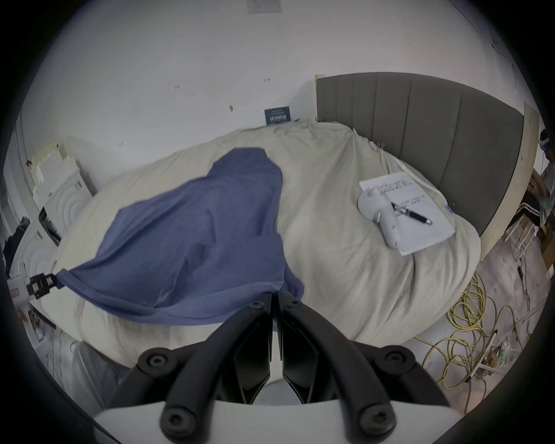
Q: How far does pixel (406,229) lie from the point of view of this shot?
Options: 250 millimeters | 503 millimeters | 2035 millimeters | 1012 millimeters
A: 250 millimeters
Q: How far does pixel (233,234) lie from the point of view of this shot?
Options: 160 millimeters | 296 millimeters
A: 296 millimeters
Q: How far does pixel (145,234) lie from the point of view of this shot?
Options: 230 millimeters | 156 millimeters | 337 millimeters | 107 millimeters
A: 337 millimeters
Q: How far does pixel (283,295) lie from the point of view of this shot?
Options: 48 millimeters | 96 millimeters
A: 96 millimeters
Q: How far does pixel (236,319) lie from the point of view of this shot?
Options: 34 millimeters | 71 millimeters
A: 71 millimeters
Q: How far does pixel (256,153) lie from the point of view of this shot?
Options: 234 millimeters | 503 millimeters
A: 503 millimeters
